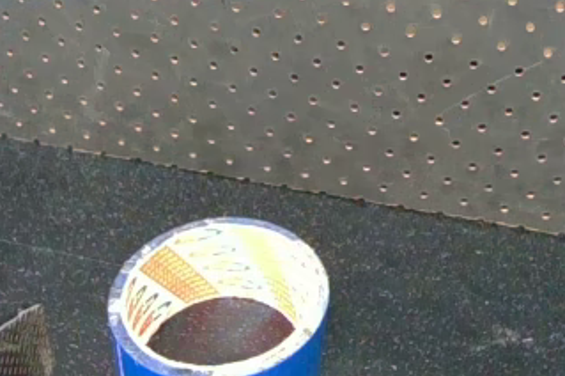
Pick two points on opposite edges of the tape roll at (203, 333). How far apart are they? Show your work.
Real size ~ 8.1 cm
Edges: (112, 333), (323, 333)
Apparent size = 323 - 112 = 211 px
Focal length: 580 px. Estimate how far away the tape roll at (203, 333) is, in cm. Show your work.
Distance = focal length * real size / apparent size = 580 * 8.1 / 211 = 22.3 cm
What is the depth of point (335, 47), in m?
0.34
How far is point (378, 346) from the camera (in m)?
0.28
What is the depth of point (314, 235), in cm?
35.0
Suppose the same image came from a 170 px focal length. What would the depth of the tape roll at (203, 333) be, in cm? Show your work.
Distance = focal length * real size / apparent size = 170 * 8.1 / 211 = 6.5 cm
